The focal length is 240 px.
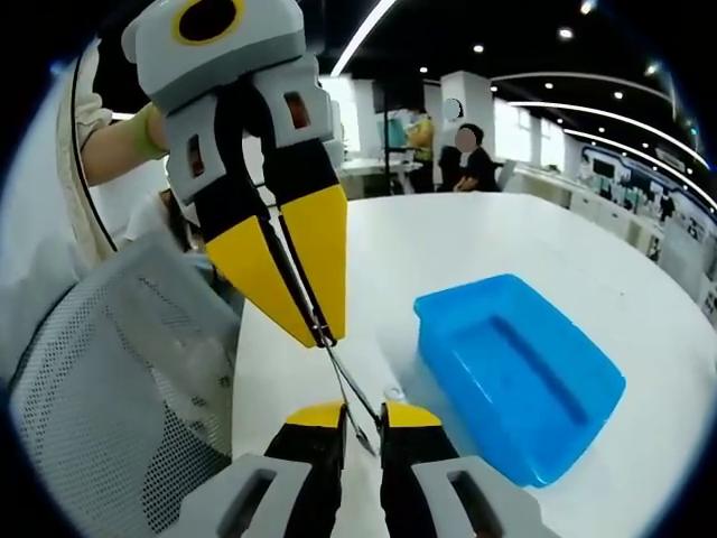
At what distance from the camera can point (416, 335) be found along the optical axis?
227 millimetres

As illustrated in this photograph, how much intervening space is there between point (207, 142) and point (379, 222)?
0.473 m

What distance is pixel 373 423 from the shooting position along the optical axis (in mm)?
154

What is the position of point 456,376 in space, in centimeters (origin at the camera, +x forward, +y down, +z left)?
(14.6, 6.1, -6.5)

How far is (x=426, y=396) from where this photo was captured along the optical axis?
17.0 cm

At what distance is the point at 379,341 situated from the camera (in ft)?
0.738

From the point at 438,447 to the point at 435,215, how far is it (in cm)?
55.4

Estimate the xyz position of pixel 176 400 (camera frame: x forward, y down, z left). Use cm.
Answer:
(15.3, 10.7, 17.5)

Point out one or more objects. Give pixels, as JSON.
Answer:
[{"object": "thin metal tweezers", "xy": [342, 376]}]

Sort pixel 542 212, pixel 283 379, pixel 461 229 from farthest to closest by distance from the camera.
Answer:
pixel 542 212, pixel 461 229, pixel 283 379

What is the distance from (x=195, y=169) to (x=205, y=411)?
0.706 feet

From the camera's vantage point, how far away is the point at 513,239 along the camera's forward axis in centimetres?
41.6

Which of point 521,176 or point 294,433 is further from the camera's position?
point 521,176

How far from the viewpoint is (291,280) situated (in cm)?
7.2

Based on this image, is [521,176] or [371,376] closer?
[371,376]

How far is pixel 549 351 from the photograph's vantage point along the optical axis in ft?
0.530

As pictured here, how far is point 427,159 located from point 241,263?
8.340ft

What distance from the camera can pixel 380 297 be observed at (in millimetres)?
283
